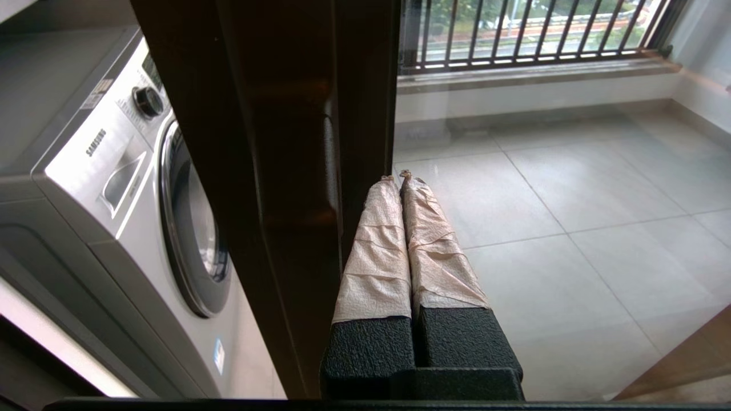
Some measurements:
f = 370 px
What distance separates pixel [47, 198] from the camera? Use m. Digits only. 0.477
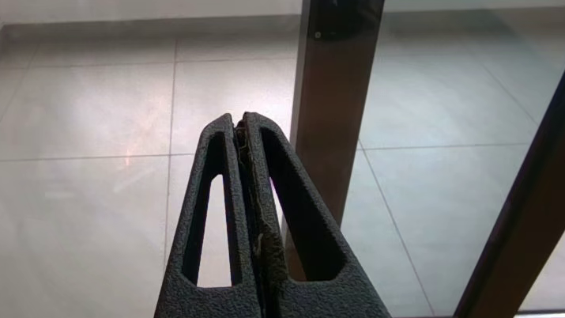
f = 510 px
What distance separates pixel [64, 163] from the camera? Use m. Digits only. 0.682
